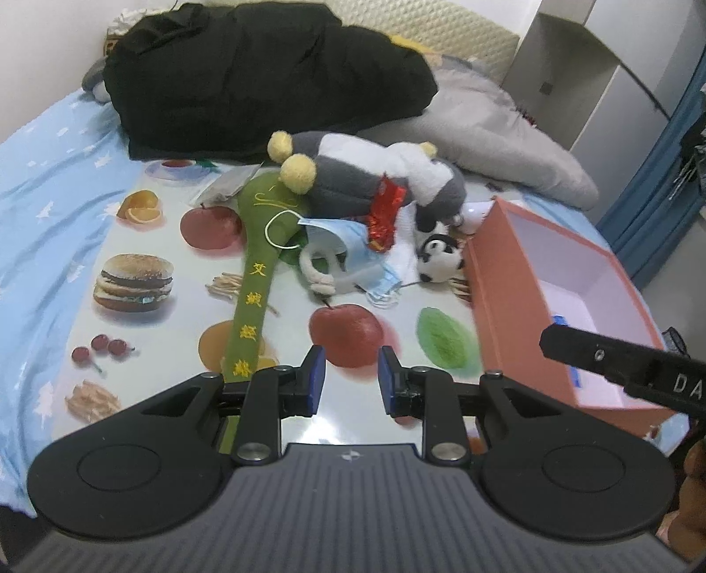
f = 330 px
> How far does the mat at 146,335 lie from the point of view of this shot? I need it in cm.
~27.7 cm.
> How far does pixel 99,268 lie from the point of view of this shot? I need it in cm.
~30.2 cm.
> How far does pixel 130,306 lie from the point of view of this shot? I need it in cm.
~29.0 cm.
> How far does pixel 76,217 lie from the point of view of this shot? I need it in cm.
~33.2 cm.
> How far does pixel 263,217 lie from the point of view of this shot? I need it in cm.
~38.1 cm.
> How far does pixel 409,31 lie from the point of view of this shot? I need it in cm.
~146.9 cm.
